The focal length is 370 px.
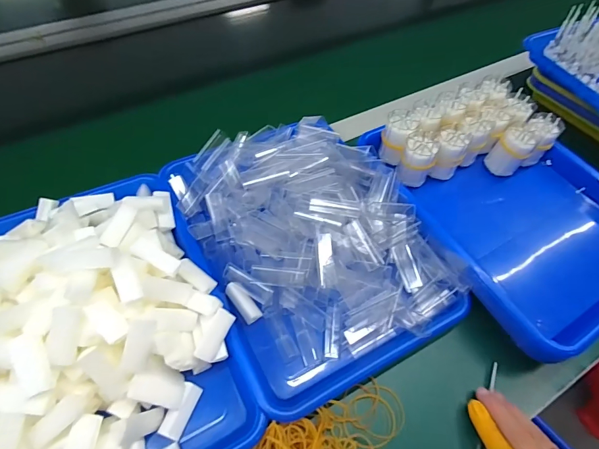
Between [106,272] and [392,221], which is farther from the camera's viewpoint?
[392,221]

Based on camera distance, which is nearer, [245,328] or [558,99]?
[245,328]

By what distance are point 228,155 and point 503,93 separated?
1.252 ft

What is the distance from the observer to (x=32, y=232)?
356mm

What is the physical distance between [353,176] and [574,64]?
423 millimetres

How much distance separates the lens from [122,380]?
310 mm

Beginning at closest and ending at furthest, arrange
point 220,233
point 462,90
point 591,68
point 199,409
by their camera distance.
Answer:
point 199,409, point 220,233, point 462,90, point 591,68

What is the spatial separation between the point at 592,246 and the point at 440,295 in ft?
0.84

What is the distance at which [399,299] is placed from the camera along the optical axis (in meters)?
0.38

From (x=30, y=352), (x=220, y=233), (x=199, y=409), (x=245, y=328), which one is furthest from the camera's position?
(x=220, y=233)

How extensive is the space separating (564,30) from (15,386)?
817 mm

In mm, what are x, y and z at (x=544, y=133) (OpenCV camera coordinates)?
(306, -113, 467)

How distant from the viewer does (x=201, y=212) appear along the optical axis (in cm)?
44.4

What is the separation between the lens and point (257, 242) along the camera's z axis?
0.41 m

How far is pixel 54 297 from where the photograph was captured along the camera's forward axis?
0.29 m

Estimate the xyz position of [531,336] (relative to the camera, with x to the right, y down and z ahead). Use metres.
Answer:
(0.226, 0.109, 0.363)

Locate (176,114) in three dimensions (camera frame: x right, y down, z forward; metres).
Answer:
(-0.532, -0.475, 1.607)

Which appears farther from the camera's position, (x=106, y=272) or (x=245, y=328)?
(x=245, y=328)

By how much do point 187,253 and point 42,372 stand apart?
0.16 m

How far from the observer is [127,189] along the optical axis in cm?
45.5

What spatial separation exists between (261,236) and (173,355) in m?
0.15

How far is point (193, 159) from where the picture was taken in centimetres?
47.1

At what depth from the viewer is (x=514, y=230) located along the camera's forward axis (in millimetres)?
538
